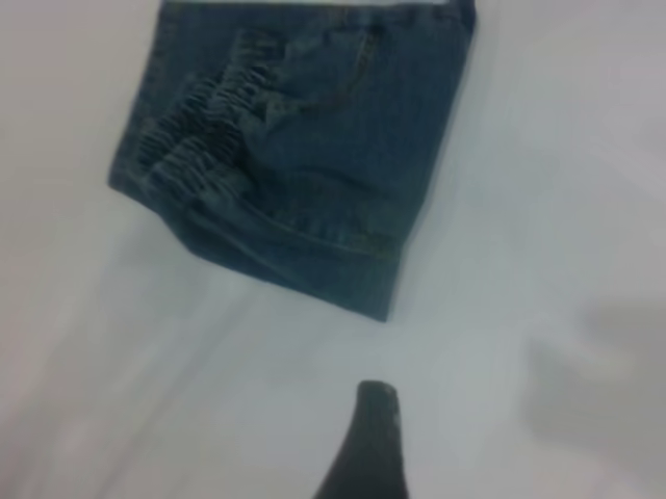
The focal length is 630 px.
est. distance pixel (536,124) to pixel (306,156) (centimeters) = 18
pixel (469,87) distance from pixel (366,441) (centimeters) = 45
depth of pixel (535,89) (centimeters) = 49
3D distance between pixel (535,89) and pixel (125,121) (centimeters) = 36
pixel (554,185) depth (from camera) (centimeters) = 48
foreground pick, pixel (125,121) vs pixel (469,87) = pixel (469,87)
pixel (536,124) distance to camera (centimeters) = 49
pixel (306,156) vs pixel (366,441) farther = pixel (306,156)
